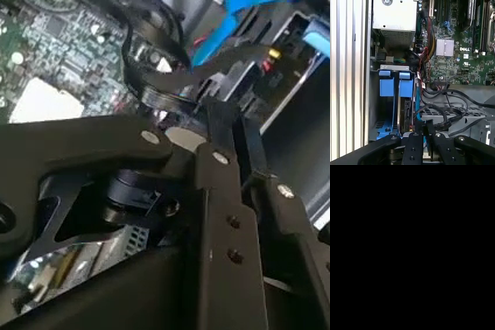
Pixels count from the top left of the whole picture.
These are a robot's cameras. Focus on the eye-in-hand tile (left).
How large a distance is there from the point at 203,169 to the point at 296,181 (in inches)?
6.49

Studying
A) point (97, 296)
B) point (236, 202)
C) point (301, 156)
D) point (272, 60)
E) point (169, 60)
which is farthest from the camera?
point (169, 60)

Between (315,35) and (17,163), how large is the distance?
143 mm

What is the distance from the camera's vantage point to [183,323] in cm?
7.2

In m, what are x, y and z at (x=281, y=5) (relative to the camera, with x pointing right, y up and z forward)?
(0.050, 0.069, 0.192)

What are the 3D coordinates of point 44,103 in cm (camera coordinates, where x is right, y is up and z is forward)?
(-9.3, 4.8, 36.9)

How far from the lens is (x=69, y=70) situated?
0.36 m

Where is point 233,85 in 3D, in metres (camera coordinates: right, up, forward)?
(0.033, 0.037, 0.215)

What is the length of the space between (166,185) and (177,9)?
0.830 ft

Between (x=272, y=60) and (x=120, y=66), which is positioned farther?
(x=120, y=66)

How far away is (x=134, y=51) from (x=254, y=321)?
0.968 feet

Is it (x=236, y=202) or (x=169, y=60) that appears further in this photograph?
(x=169, y=60)

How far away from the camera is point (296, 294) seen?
0.09 meters

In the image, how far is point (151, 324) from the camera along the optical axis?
0.07m

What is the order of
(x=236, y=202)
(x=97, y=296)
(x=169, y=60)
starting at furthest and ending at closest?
(x=169, y=60) → (x=236, y=202) → (x=97, y=296)

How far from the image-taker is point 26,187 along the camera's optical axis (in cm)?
8.1

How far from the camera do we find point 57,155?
0.300 feet

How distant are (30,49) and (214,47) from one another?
16.2 centimetres

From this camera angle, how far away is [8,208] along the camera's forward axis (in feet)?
0.25

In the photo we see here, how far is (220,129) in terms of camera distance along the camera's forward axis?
0.14 metres

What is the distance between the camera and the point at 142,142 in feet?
0.36

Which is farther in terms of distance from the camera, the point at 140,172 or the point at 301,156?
the point at 301,156
